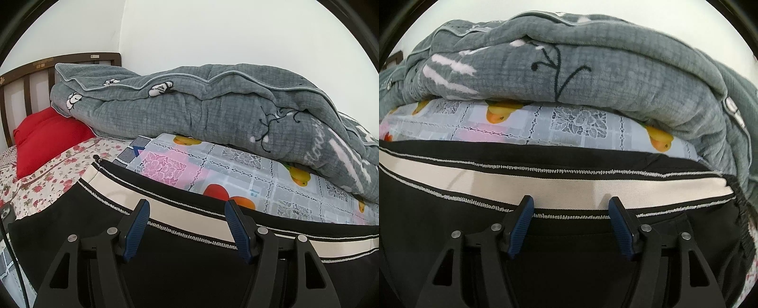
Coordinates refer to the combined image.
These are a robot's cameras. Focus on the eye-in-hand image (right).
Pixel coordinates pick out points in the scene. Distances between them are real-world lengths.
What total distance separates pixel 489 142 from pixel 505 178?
0.069 metres

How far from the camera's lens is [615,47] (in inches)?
4.89

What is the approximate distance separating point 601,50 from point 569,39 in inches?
1.57

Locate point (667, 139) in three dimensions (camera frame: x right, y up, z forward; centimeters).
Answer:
(14.7, 3.3, 18.8)

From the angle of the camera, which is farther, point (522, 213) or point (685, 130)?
point (685, 130)

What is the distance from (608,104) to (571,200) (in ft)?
0.432

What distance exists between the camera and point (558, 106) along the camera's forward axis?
200 millimetres

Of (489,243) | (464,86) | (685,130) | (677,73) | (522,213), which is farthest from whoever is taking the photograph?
(685,130)

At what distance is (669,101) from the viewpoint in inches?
5.82

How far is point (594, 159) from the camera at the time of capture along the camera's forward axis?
14.4cm

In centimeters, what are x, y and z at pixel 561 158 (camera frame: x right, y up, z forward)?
(-1.0, 0.3, 14.3)

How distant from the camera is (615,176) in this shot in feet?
0.442

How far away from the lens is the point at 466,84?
146 mm

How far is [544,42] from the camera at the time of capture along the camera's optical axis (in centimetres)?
13.4

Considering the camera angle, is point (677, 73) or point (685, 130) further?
point (685, 130)

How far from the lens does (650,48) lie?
0.113 meters

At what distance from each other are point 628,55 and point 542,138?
0.147m
